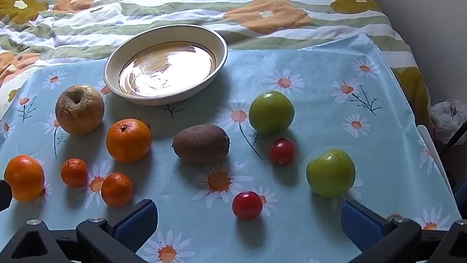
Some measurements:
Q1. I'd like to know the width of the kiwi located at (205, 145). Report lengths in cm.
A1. Roughly 4.6 cm.

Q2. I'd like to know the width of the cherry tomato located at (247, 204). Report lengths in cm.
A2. Roughly 3.1 cm.

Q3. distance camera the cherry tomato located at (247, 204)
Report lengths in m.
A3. Roughly 0.282 m.

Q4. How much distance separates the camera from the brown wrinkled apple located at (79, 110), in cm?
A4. Roughly 32.8 cm.

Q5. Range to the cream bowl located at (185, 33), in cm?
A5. Roughly 48.8 cm.

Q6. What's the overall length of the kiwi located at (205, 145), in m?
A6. Roughly 0.067 m.

